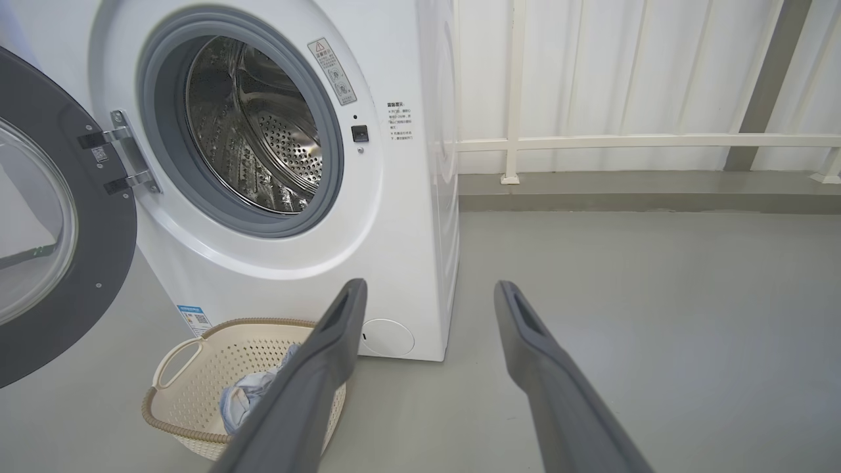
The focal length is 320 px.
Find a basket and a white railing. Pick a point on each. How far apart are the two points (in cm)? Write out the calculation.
Basket: pixel (244, 347), depth ≈ 62.5 cm
White railing: pixel (734, 138), depth ≈ 100.9 cm
Difference across the image ≈ 147.3 cm
Depth difference = 100.9 - 62.5 = 38.4 cm
Distance = sqrt(difference across the image^2 + depth difference^2) = sqrt(147.3^2 + 38.4^2) = 152.2 cm
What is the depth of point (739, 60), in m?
0.928
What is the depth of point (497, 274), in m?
0.860
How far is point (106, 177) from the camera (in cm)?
46.7
